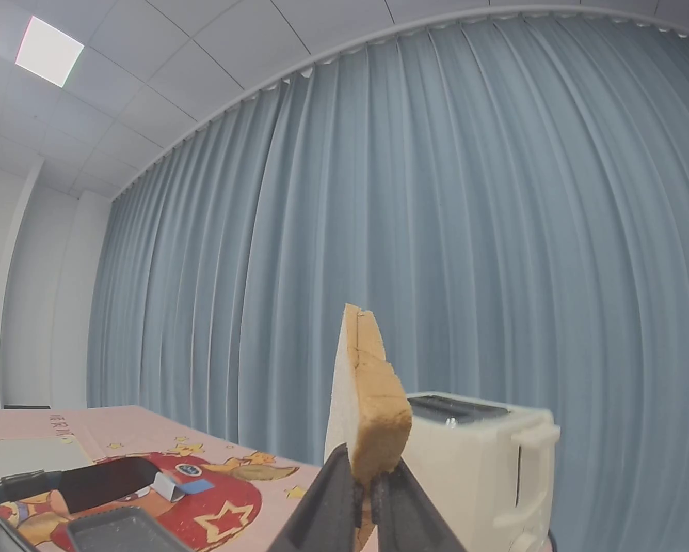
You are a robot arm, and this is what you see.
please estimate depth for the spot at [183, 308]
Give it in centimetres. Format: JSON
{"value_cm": 154.4}
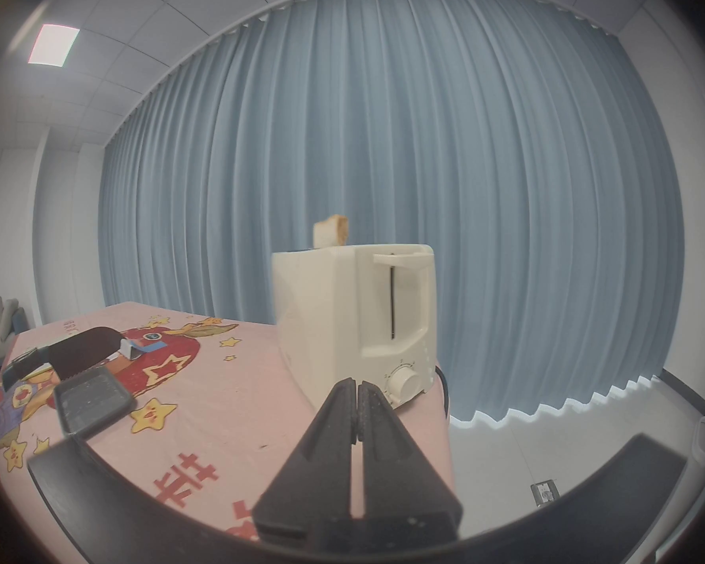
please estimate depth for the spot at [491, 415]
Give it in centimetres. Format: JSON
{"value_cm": 83.4}
